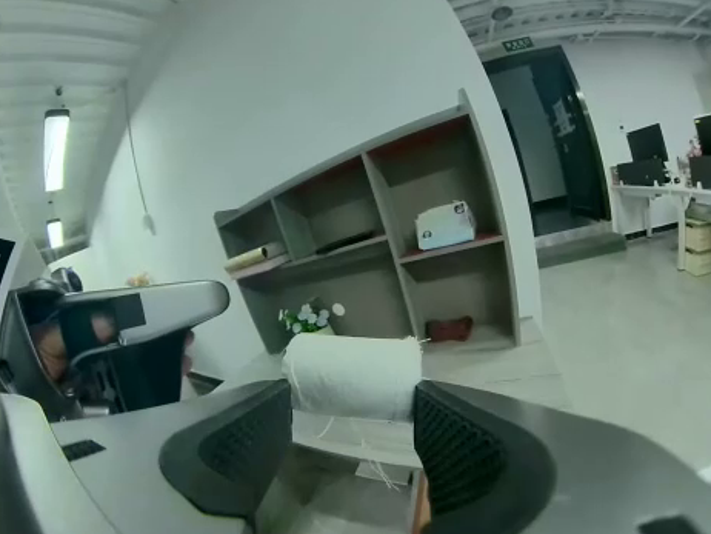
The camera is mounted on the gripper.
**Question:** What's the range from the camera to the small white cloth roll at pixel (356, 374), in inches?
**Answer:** 3.0 in

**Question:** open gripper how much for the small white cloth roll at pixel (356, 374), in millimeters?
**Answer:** 29 mm

